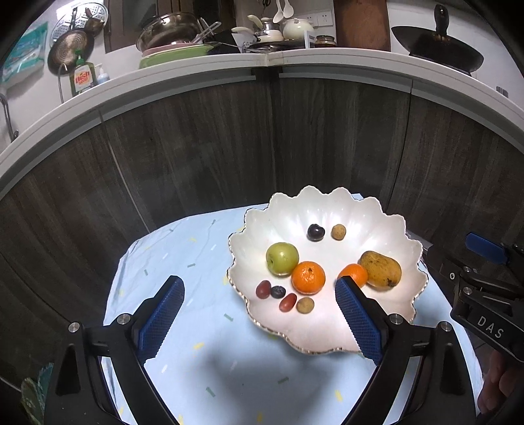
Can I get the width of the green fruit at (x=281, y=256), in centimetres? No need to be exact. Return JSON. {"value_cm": 5}
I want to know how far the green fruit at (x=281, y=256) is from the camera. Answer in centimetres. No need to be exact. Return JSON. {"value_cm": 27}
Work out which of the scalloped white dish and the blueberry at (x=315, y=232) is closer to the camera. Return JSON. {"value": "scalloped white dish"}
